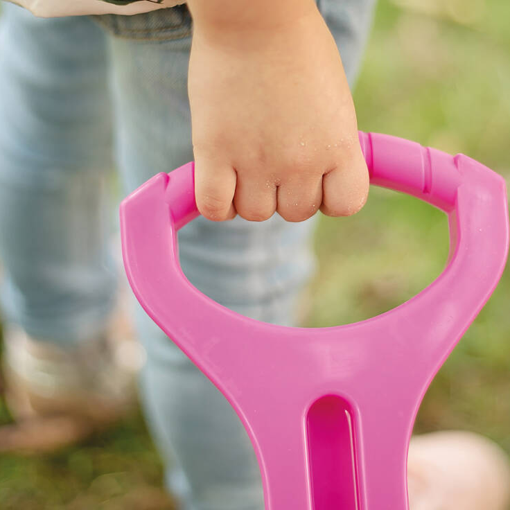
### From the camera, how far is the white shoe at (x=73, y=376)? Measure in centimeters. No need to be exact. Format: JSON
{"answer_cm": 68}

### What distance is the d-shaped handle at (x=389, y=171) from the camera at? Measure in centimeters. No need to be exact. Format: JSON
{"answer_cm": 44}

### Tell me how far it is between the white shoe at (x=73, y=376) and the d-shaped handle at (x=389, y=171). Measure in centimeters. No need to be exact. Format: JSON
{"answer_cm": 31}

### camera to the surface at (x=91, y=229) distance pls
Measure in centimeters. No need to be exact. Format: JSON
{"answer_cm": 65}

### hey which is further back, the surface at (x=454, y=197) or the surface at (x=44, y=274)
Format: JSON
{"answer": "surface at (x=44, y=274)"}

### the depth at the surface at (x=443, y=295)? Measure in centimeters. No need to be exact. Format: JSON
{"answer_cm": 43}

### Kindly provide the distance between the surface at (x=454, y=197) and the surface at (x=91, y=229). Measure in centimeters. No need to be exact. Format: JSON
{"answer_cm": 26}

